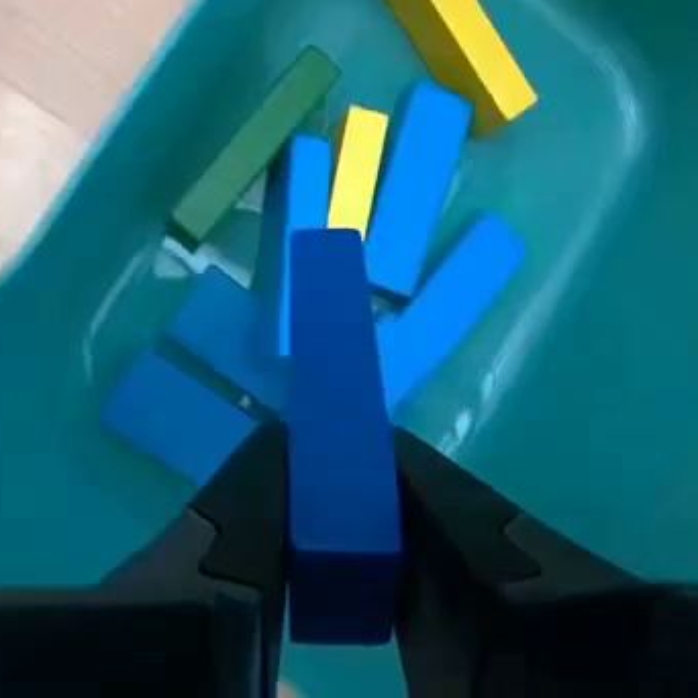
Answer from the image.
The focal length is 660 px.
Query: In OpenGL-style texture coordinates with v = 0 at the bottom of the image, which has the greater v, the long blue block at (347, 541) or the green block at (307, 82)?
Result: the green block
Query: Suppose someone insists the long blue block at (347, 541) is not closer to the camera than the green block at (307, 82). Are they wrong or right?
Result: wrong
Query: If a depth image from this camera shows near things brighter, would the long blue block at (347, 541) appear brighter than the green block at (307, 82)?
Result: yes
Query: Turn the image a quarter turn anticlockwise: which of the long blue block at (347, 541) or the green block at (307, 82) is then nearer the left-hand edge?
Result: the green block
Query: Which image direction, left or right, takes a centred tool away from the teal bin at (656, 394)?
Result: left
